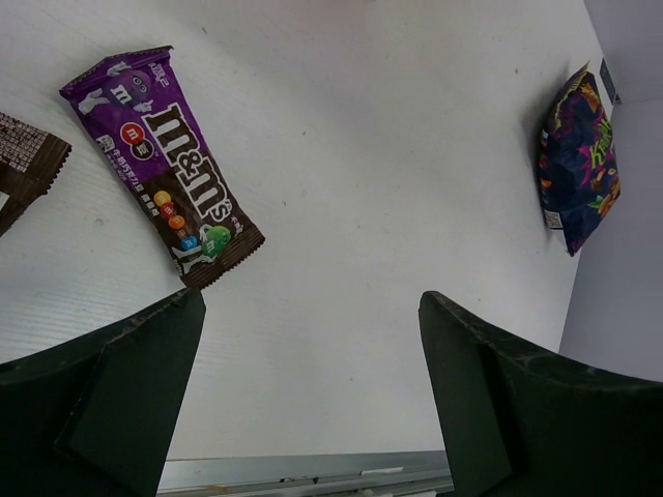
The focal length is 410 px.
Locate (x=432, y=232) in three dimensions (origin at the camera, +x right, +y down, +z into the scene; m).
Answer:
(0.115, -0.021, 0.428)

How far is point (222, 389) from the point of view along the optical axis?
284mm

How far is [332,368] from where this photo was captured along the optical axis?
35.3cm

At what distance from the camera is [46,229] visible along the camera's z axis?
0.205m

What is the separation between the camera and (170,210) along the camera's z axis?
0.229 m

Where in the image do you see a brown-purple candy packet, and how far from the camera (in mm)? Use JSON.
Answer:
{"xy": [166, 161], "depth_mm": 224}

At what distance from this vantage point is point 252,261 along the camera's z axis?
11.35 inches

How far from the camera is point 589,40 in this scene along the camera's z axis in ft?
2.184

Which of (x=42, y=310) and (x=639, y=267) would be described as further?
(x=639, y=267)

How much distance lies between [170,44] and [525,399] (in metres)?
0.253

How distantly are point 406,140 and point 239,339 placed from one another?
237 mm

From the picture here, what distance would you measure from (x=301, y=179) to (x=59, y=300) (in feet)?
0.577

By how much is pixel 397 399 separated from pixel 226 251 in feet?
0.861

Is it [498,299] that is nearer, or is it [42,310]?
[42,310]

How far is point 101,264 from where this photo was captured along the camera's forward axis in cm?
22.4

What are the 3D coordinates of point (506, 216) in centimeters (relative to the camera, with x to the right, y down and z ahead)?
(24.1, -4.7, 53.5)

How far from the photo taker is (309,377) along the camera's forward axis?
337 mm
